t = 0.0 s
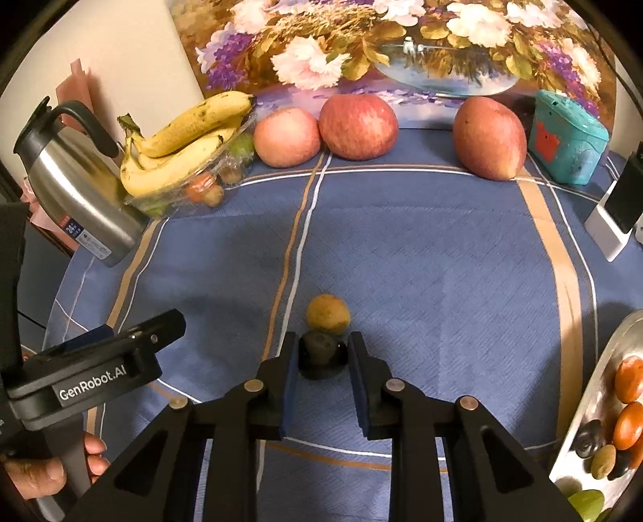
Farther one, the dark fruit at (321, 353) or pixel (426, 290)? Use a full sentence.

Of the dark fruit at (321, 353) and pixel (426, 290), the one with the larger depth is pixel (426, 290).

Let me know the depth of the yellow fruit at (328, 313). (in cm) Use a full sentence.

The picture puts the yellow fruit at (328, 313) at a depth of 13.8 cm.

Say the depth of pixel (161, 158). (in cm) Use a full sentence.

The camera sees pixel (161, 158) at a depth of 24.8 cm.

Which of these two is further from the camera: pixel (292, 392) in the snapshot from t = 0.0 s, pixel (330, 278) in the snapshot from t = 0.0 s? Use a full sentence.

Of pixel (292, 392) in the snapshot from t = 0.0 s and pixel (330, 278) in the snapshot from t = 0.0 s, the camera is farther from pixel (330, 278) in the snapshot from t = 0.0 s.

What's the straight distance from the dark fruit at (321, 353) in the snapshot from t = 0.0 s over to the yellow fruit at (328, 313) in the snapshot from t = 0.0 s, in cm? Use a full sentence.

The straight-line distance between the dark fruit at (321, 353) in the snapshot from t = 0.0 s and the yellow fruit at (328, 313) in the snapshot from t = 0.0 s is 2.8 cm.

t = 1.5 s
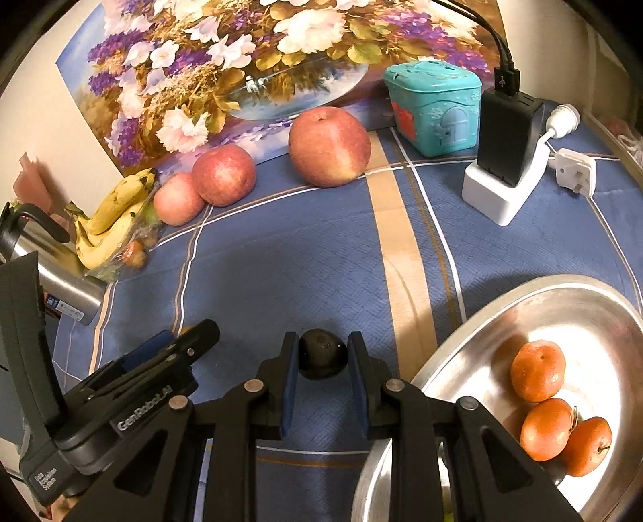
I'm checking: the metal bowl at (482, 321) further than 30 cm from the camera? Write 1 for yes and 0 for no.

0

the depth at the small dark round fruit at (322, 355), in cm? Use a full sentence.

From where the picture was taken, the small dark round fruit at (322, 355) is about 11.5 cm away.

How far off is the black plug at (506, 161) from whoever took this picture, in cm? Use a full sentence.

Relative to the camera, the black plug at (506, 161) sits at a depth of 11.9 cm.

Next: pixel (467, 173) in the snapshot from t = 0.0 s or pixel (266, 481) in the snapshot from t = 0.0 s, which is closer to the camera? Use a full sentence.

Comparing how far pixel (467, 173) in the snapshot from t = 0.0 s and pixel (266, 481) in the snapshot from t = 0.0 s are from the camera, the nearer is pixel (266, 481) in the snapshot from t = 0.0 s.

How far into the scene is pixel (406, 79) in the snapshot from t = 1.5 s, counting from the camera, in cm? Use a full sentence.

The picture puts pixel (406, 79) in the snapshot from t = 1.5 s at a depth of 15.0 cm.

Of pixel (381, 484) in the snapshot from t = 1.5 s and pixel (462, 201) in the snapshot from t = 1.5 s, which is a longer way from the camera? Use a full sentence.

Between pixel (381, 484) in the snapshot from t = 1.5 s and pixel (462, 201) in the snapshot from t = 1.5 s, the one lying at greater depth is pixel (462, 201) in the snapshot from t = 1.5 s.

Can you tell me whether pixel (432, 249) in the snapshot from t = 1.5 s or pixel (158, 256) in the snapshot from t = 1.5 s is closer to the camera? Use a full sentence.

The nearer to the camera, of pixel (432, 249) in the snapshot from t = 1.5 s and pixel (158, 256) in the snapshot from t = 1.5 s, is pixel (432, 249) in the snapshot from t = 1.5 s.

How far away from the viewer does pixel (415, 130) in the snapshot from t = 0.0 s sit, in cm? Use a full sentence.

The camera sees pixel (415, 130) in the snapshot from t = 0.0 s at a depth of 23.4 cm.

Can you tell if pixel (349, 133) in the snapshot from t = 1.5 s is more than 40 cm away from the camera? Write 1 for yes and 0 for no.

0

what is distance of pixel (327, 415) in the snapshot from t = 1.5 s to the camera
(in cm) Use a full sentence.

The distance between the lens and pixel (327, 415) in the snapshot from t = 1.5 s is 13.3 cm.

